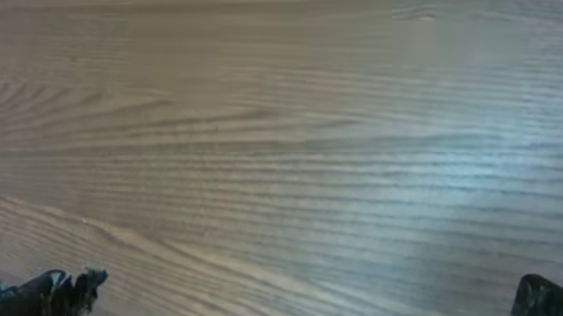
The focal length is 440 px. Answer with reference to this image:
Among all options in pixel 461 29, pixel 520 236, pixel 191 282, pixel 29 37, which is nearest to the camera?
pixel 520 236

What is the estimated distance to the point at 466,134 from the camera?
29.1 cm

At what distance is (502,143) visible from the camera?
0.920 ft

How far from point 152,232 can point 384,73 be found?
0.237m

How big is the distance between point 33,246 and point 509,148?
43.8cm

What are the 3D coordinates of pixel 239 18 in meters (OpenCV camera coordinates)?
(-0.036, -0.121, 0.378)

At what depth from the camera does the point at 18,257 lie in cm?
45.6

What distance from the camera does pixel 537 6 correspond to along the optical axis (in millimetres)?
279

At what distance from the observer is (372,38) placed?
32.6 cm

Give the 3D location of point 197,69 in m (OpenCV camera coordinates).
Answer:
(-0.074, -0.079, 0.391)

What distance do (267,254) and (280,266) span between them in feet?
0.044

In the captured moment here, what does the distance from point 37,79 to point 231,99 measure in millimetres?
246

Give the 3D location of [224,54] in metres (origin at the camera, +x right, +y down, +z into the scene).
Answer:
(-0.049, -0.090, 0.380)

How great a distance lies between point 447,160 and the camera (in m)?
0.294

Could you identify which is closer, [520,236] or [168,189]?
[520,236]

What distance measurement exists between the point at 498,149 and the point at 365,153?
3.50 inches

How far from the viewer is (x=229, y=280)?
13.92 inches

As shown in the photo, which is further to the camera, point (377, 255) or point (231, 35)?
point (231, 35)

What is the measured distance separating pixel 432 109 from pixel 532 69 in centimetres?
6.8

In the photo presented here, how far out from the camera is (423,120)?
0.304 m

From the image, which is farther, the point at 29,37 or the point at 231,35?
the point at 29,37

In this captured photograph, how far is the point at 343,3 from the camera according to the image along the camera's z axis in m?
0.339

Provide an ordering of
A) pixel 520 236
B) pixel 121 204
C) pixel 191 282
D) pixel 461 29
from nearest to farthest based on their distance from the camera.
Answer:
pixel 520 236, pixel 461 29, pixel 191 282, pixel 121 204
